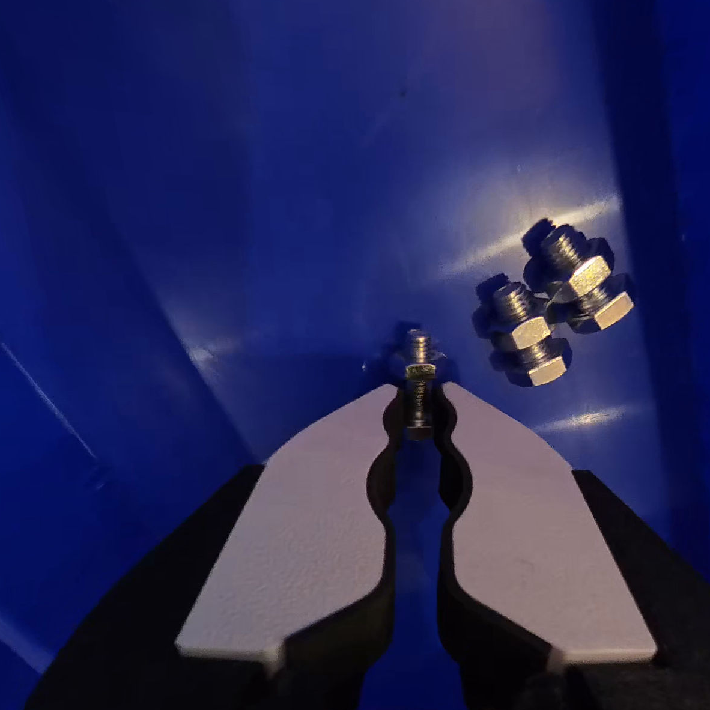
what's the real distance the point at [348, 14] to the point at [224, 529]
(in centimetres) 11.2 cm
Work out how far the point at [224, 529] is from the camera's viewpoint. (in centimetres) 8.1 cm
Quick sanity check: the point at [422, 251] more than 7.5 cm out from the camera? yes
Can you tell if the point at [340, 361] is more than 7 cm away from the camera? yes
Based on this photo, what's the distance between the point at [422, 251] and the point at [263, 302]? (in centimetres) 4.5 cm
Guess how far the point at [263, 302] is from the lens. (in centimetres) 14.0 cm
I'd like to know the distance between the point at [418, 97] and the point at [340, 361]. (in centimetres) 6.9 cm
